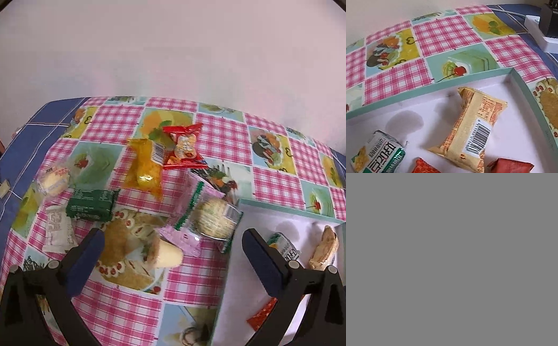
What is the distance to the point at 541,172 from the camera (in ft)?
0.500

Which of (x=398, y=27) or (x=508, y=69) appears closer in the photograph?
(x=508, y=69)

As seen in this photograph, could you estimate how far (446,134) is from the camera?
19.6 cm

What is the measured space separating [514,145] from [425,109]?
0.130 meters

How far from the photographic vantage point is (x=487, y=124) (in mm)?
163

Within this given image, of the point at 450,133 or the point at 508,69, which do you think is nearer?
the point at 450,133

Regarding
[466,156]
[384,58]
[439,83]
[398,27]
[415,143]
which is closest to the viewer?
[466,156]

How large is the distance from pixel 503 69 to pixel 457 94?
7.7 cm

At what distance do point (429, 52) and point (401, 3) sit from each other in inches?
7.34

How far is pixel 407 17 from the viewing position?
396 mm

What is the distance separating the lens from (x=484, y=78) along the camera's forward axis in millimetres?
227

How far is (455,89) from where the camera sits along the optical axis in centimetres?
22.8

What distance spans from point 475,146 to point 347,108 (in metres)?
0.236

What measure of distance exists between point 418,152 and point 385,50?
9.62 inches

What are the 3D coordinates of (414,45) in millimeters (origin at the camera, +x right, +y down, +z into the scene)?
(-76, -90, 325)

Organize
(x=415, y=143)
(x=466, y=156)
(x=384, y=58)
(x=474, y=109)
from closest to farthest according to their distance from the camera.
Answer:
1. (x=466, y=156)
2. (x=474, y=109)
3. (x=415, y=143)
4. (x=384, y=58)

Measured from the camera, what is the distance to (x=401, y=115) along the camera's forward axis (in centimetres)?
22.0

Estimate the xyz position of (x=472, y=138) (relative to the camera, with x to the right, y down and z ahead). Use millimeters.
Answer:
(21, 51, 152)

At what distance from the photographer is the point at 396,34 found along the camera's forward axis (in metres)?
0.357

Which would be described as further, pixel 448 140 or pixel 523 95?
pixel 523 95

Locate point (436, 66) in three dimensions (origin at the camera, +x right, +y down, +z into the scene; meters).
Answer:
(-0.026, -0.036, 0.280)

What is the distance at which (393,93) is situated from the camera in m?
0.252

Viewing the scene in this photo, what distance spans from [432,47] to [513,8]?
30.6 cm
